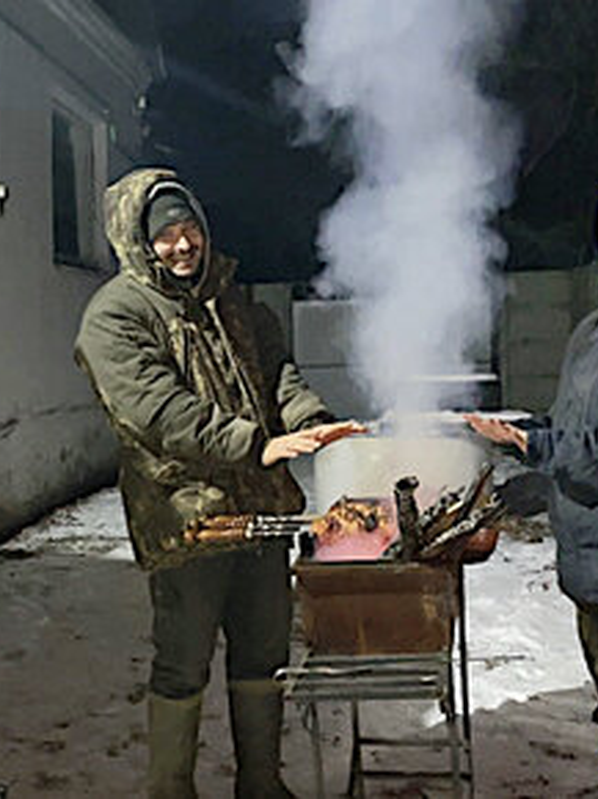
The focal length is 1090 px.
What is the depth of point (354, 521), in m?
3.676
